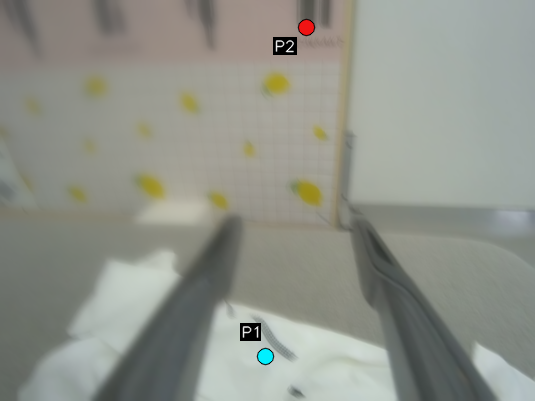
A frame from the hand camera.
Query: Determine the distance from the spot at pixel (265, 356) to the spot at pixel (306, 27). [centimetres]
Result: 79.3 centimetres
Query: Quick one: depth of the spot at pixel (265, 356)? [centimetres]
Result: 24.3 centimetres
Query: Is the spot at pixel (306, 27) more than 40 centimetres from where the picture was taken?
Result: yes
